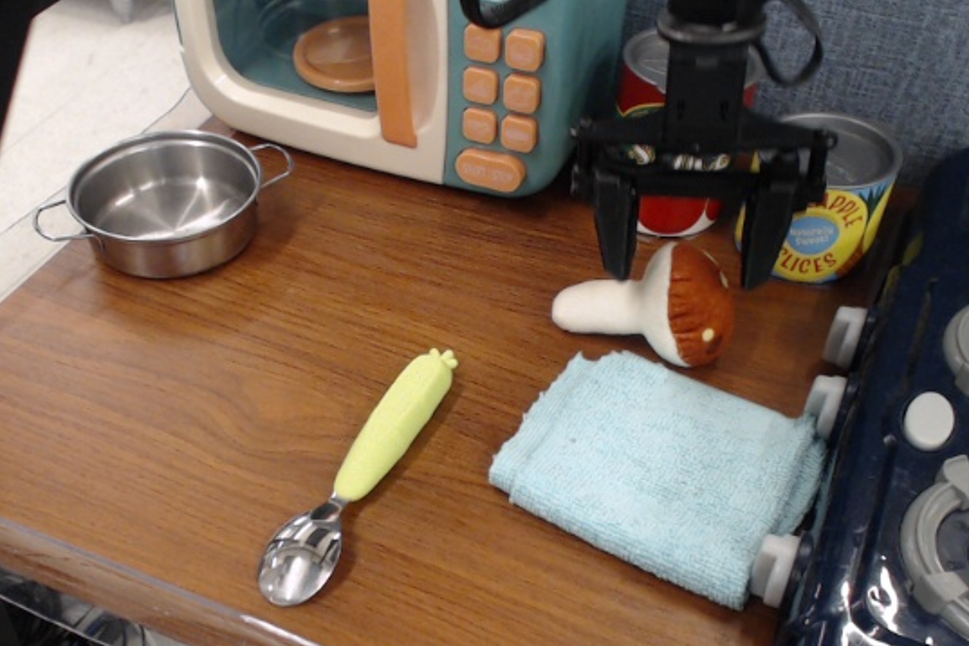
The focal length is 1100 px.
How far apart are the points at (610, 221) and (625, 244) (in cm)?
1.3
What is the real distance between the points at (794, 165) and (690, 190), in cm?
4.2
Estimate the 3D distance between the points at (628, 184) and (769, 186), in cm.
5.5
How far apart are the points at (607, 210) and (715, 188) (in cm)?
4.4
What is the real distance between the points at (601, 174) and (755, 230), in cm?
6.6
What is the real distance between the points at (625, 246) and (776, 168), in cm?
6.8
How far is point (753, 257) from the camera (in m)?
0.46
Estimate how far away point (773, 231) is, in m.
0.45
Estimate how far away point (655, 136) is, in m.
0.44
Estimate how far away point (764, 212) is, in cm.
44.1
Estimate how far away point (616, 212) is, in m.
0.46
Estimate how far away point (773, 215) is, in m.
0.44
